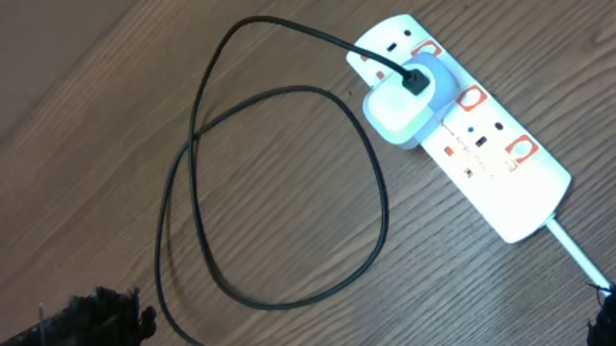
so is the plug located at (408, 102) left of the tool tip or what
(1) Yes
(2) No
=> (2) No
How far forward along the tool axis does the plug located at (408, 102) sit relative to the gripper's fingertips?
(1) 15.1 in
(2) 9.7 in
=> (2) 9.7 in
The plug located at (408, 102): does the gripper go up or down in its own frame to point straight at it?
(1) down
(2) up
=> (1) down
